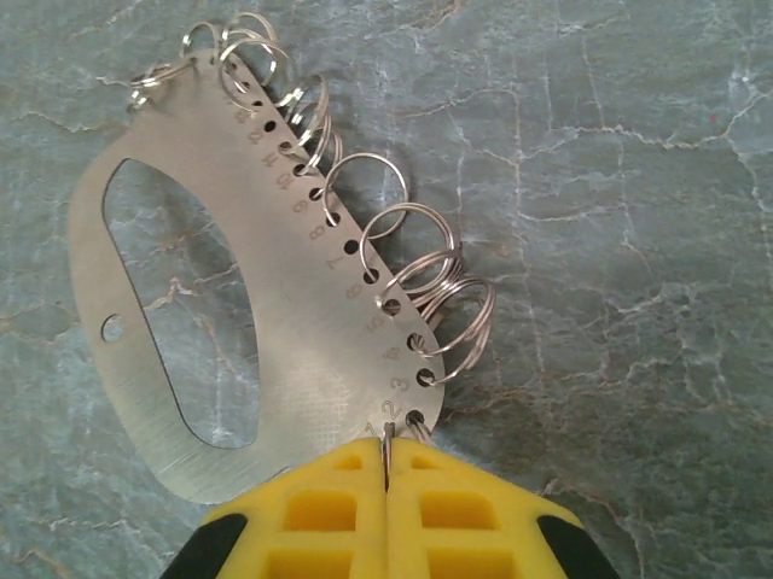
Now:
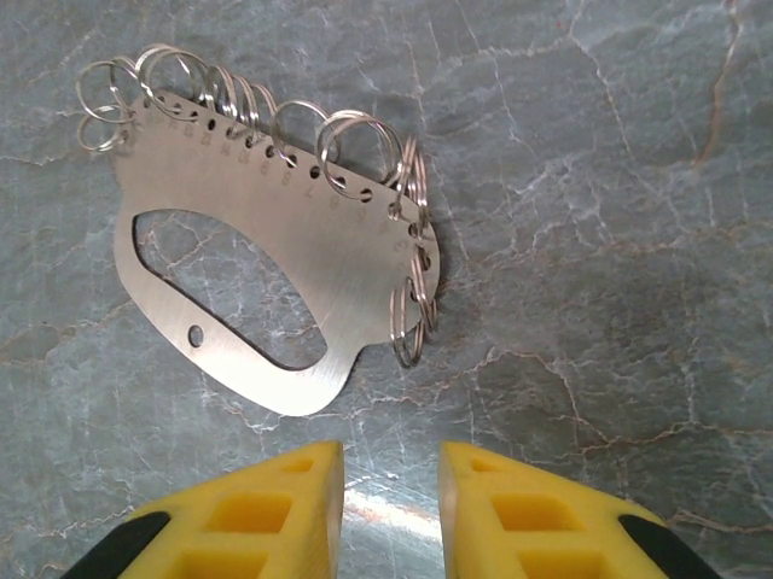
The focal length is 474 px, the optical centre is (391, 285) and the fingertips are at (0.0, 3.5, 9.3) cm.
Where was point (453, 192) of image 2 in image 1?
[539, 288]
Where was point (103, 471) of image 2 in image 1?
[100, 475]
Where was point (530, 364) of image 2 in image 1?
[597, 512]
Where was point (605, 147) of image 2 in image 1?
[744, 286]
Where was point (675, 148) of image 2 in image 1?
out of view
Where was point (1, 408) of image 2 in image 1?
[4, 378]
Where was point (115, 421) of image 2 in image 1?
[118, 428]
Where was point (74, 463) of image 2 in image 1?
[71, 458]
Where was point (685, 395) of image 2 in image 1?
out of view
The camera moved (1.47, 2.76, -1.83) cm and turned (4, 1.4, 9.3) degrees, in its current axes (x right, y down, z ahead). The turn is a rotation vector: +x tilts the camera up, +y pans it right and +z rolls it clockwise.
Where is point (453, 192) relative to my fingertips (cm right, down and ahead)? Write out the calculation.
Same point in image 1: (539, 288)
Lens distortion: small
Corrected for the turn = (539, 288) rotated by (-4, -1.4, -9.3) degrees = (528, 298)
Disparity in y = 298 − 192 = 106 px
Pixels from centre = 298 − 285 = 13 px
Depth = (focal length × move down − pixels from centre × move ahead) / disparity = (474 × 2.76 − 13 × (-1.83)) / 106 = (1308.24 − (-23.79)) / 106 = 1332.03 / 106 = 12.6 cm
Right of the camera = (x − centre x) × depth / focal length = (453 − 391) × 12.6 / 474 = 1.6 cm
Down from the camera = (y − centre y) × depth / focal length = (192 − 285) × 12.6 / 474 = -2.5 cm
From the fingertips = (right, down, depth) − fingertips = (1.6, -2.5, 12.6) − (0.0, 3.5, 9.3) = (1.6, -6.0, 3.3) cm
Between the fingers? no
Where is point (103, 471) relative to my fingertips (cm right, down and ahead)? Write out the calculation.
Same point in image 1: (100, 475)
Lens distortion: small
Corrected for the turn = (100, 475) rotated by (-4, -1.4, -9.3) degrees = (112, 566)
Disparity in y = 566 − 471 = 95 px
Pixels from centre = 566 − 285 = 281 px
Depth = (focal length × move down − pixels from centre × move ahead) / disparity = (474 × 2.76 − 281 × (-1.83)) / 95 = (1308.24 − (-514.23)) / 95 = 1822.47 / 95 = 19.2 cm
Right of the camera = (x − centre x) × depth / focal length = (103 − 391) × 19.2 / 474 = -11.7 cm
Down from the camera = (y − centre y) × depth / focal length = (471 − 285) × 19.2 / 474 = 7.5 cm
From the fingertips = (right, down, depth) − fingertips = (-11.7, 7.5, 19.2) − (0.0, 3.5, 9.3) = (-11.7, 4.0, 9.9) cm
Between the fingers? no
